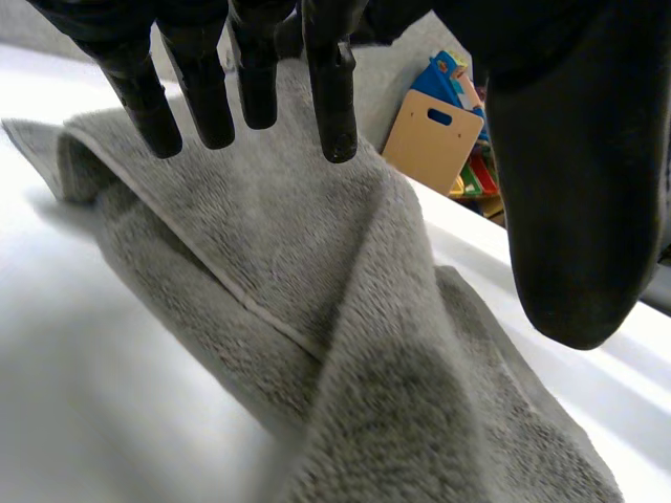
Calculate the distance from the point at 449,56 to the point at 423,85. Use metres. No need to be exact. Number only.
=> 0.1
camera to the point at 458,141 distance pls
Use metres. No need to be exact. Number only.
=> 1.3
Say how far the point at 391,51 is from the point at 59,43. Use metres. No need to be exact. Number only.
=> 0.9
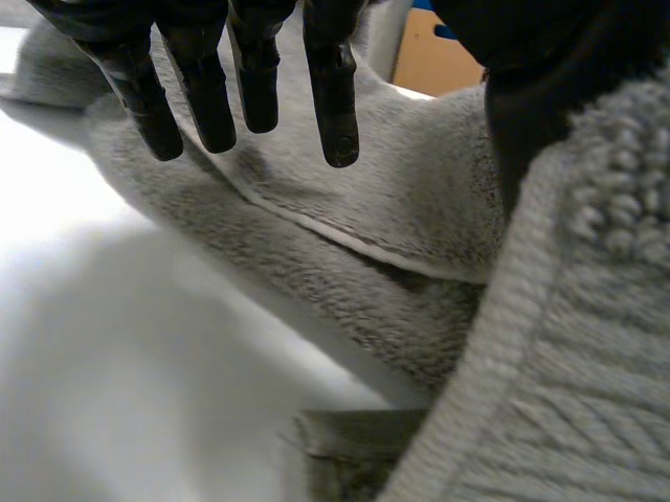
camera to the point at 452,47 distance pls
Use metres. No need to be exact. Number only.
=> 1.2
